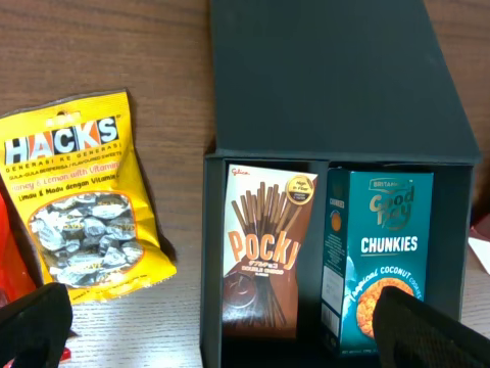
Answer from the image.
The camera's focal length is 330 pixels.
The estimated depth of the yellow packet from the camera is twenty-six centimetres.
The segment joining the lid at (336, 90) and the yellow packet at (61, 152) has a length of twenty-two centimetres.
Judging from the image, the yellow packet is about seventeen centimetres long.
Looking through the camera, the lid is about twenty-five centimetres away.
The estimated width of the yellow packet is ten centimetres.
